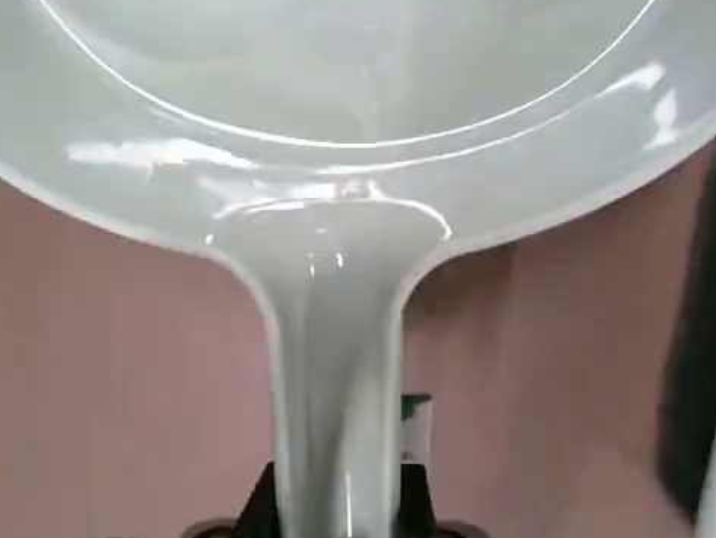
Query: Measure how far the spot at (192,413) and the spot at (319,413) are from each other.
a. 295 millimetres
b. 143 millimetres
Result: b.
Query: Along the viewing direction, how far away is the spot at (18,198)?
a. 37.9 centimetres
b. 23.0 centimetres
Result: b.
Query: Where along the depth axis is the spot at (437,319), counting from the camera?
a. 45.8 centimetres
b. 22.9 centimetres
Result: b.
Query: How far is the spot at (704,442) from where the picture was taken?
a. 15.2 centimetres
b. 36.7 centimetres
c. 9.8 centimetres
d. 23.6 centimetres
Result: d.
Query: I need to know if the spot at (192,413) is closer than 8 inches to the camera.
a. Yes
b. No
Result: b.
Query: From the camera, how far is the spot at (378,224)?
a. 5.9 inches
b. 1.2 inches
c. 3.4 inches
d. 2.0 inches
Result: a.
